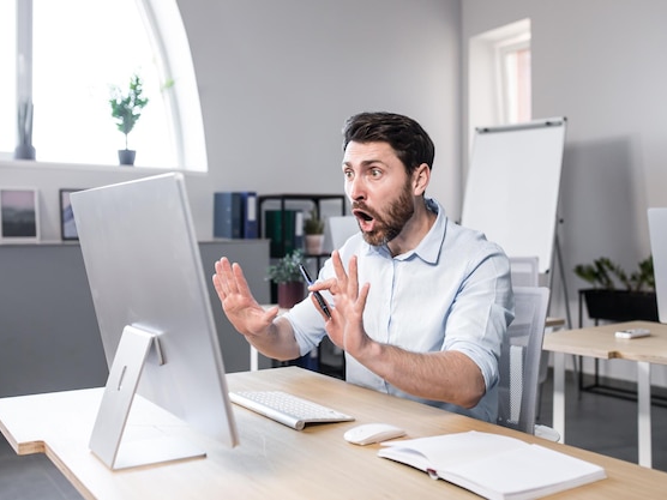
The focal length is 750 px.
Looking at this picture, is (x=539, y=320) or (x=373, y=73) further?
(x=373, y=73)

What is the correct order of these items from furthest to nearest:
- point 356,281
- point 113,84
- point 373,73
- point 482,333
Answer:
point 373,73 > point 113,84 > point 482,333 > point 356,281

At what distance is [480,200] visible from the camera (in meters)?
5.34

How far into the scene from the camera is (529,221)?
4.98 meters

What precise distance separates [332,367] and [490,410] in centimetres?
351

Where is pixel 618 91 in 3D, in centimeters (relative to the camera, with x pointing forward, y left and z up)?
(499, -189, 105)

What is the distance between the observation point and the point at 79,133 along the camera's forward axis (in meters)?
4.57

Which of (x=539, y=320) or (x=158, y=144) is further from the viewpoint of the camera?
(x=158, y=144)

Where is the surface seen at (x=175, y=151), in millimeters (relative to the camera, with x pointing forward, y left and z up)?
(4963, 1040, 649)

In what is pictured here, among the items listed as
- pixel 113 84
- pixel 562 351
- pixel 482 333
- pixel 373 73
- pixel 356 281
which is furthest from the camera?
pixel 373 73

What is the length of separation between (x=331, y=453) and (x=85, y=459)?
0.43m

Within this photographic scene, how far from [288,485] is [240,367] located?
3311mm

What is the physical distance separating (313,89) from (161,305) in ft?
14.1

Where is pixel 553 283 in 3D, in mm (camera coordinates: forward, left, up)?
(5372, -1573, -240)

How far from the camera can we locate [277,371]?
206 centimetres

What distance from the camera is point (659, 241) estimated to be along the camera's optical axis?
240 cm

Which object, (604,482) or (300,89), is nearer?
(604,482)

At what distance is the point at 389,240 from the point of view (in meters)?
1.86

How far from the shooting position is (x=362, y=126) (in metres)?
1.80

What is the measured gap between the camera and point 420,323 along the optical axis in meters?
1.80

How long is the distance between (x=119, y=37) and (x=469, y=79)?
2800mm

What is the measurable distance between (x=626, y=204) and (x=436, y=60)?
1941mm

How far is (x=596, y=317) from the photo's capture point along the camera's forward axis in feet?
15.5
